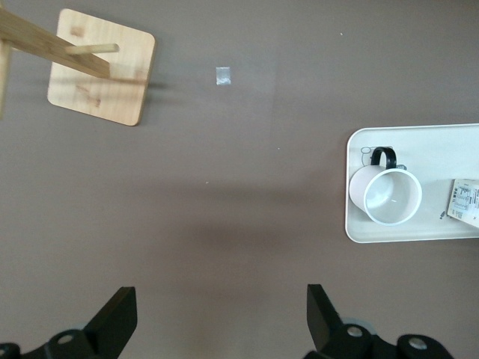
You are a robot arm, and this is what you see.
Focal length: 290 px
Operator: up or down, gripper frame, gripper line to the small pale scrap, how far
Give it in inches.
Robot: up 8.6 inches
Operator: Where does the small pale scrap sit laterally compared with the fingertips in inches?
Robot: left 0.9 inches
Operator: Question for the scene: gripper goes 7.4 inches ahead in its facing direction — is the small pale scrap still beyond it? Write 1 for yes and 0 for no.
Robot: 1
